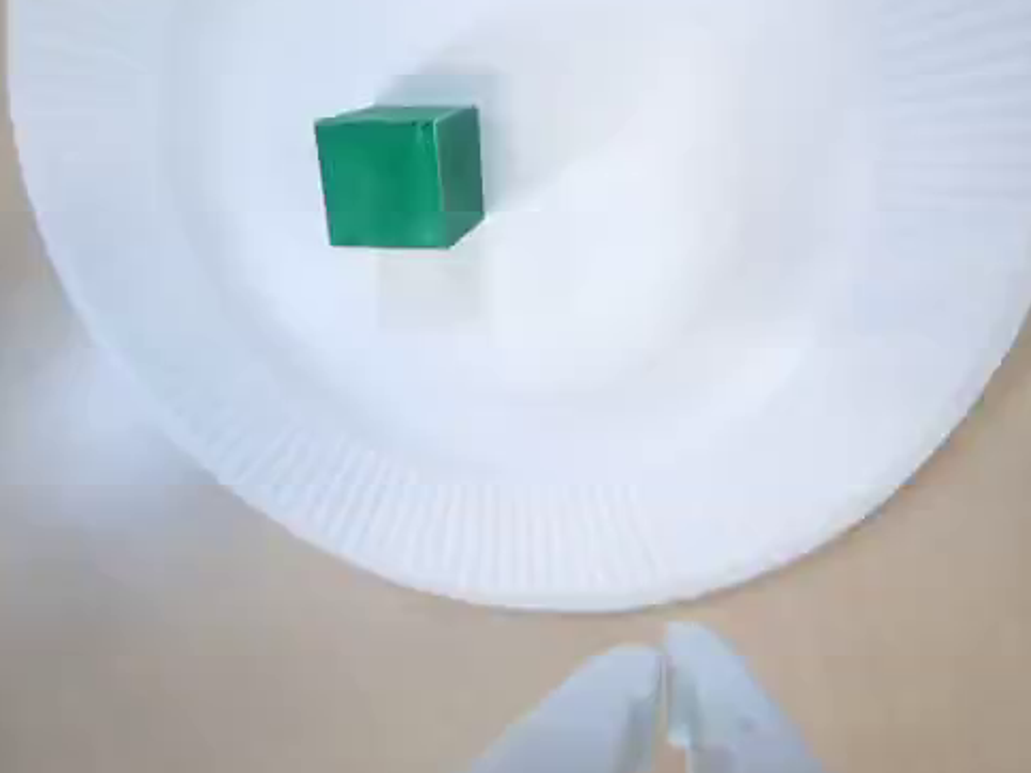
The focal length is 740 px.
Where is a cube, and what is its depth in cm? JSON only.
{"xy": [402, 176], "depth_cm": 12.2}
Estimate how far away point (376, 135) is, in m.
0.121
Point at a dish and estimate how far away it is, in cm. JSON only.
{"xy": [923, 408], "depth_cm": 13.1}
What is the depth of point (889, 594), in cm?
15.4
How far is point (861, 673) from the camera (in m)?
0.165
